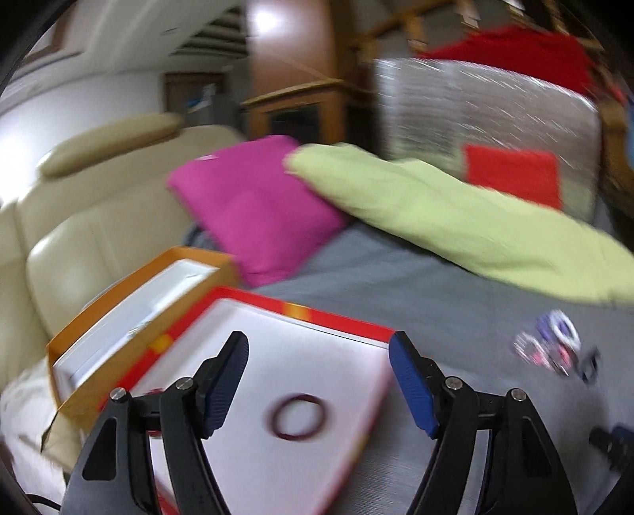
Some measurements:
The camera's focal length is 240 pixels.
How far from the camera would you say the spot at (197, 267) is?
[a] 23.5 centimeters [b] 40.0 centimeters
b

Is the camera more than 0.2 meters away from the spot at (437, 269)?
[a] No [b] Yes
b

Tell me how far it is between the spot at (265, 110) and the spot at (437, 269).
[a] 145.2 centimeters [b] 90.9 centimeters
b

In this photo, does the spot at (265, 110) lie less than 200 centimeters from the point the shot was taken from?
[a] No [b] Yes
b

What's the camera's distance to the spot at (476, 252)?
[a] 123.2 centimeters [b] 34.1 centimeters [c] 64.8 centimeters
b

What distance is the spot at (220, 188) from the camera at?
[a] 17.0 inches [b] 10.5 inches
a

